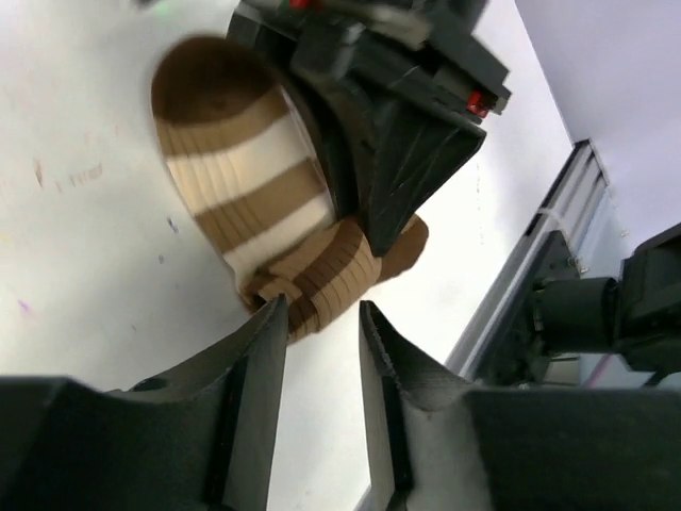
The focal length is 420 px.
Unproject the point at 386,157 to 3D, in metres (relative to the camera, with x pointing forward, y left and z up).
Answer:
(0.165, -0.019, 0.040)

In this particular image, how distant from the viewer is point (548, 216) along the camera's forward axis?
42.4cm

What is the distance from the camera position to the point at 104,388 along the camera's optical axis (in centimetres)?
16.1

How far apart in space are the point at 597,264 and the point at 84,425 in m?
0.555

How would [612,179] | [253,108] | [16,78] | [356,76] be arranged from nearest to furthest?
[356,76] → [16,78] → [253,108] → [612,179]

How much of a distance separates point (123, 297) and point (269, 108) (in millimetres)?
114

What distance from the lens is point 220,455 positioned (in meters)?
0.073

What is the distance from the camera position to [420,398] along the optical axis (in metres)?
0.065

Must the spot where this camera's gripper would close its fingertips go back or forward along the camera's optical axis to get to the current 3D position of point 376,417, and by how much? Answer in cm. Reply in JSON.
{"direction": "back", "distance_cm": 5.5}

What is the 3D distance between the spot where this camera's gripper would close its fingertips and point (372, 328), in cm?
3.9

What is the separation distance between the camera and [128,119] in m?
0.180

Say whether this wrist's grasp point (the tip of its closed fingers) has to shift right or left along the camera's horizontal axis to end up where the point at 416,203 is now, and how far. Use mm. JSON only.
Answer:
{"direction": "right", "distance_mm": 43}

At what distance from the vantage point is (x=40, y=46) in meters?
0.162

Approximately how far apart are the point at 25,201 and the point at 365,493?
0.218 meters

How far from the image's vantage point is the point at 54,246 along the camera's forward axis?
0.157 meters

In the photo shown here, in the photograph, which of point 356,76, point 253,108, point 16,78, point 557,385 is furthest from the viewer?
point 557,385

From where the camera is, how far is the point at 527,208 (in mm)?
405

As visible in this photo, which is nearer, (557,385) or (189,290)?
(189,290)

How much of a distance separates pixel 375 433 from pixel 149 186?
14.4cm

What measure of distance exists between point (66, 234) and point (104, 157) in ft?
0.118

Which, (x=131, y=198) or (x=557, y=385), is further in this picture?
(x=557, y=385)

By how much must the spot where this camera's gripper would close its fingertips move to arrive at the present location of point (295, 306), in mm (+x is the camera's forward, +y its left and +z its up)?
(30, 13, -3)

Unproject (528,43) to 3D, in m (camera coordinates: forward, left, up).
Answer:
(0.460, -0.211, 0.240)

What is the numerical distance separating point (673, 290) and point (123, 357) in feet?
1.026

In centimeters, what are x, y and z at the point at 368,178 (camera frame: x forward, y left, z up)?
(17.2, -1.2, 3.3)

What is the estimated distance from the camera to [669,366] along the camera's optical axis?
0.271m

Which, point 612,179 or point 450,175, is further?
point 612,179
